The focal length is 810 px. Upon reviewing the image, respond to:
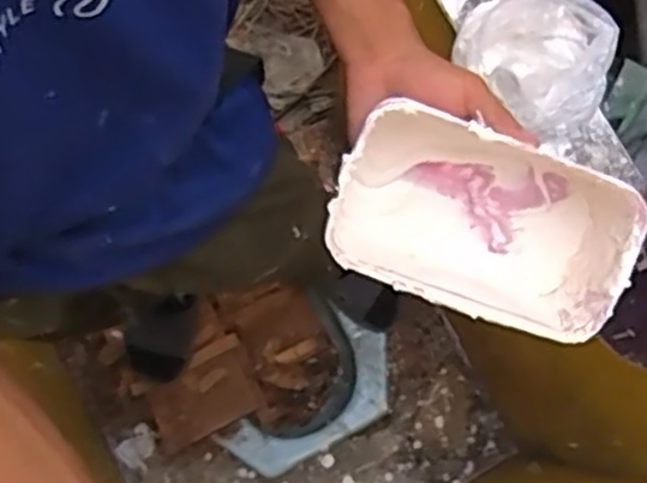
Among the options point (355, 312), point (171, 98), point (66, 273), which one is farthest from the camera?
point (355, 312)

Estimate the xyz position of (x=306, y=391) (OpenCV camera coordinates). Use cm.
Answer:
(-3.0, 28.8, 158.8)

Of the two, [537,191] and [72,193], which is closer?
[72,193]

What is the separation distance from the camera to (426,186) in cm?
55.6

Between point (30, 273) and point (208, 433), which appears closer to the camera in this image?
point (30, 273)

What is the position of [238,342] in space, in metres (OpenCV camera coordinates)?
(-0.153, 0.182, 1.504)

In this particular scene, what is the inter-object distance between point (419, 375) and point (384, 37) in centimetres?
107.8

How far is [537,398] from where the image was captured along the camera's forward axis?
1204 millimetres

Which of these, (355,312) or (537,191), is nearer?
(537,191)

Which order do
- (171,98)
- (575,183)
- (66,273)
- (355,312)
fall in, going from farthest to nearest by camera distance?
1. (355,312)
2. (66,273)
3. (575,183)
4. (171,98)

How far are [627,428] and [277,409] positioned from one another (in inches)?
31.07

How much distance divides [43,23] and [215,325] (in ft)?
3.971

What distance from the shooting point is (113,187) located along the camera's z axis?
0.501m

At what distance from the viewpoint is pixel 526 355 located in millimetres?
1134

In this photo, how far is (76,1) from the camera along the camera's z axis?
339 millimetres

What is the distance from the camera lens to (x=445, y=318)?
149.9 cm

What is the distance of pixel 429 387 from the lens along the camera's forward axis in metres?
1.520

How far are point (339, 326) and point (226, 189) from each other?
0.917m

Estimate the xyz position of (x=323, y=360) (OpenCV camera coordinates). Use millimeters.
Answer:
(2, 230, 1595)

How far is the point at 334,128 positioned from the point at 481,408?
24.32 inches

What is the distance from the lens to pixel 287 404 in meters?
1.581

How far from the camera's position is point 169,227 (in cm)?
63.3

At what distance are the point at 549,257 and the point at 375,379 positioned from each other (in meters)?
0.951
